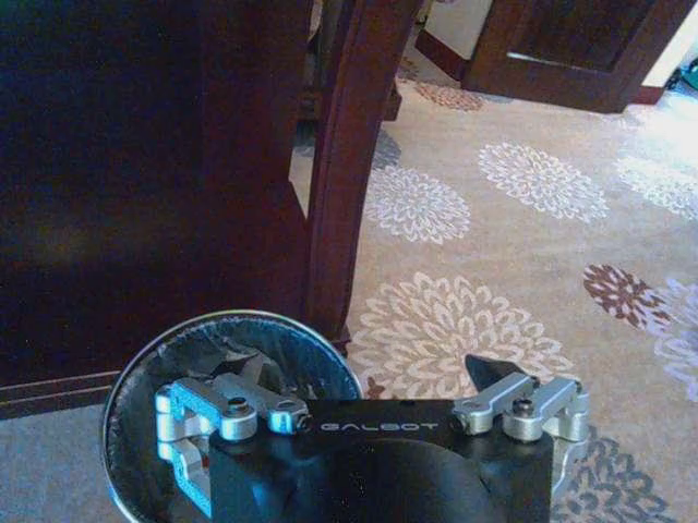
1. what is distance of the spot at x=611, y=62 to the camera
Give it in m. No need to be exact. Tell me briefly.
From the viewpoint of this photo, the spot at x=611, y=62 is 1.8 meters away.
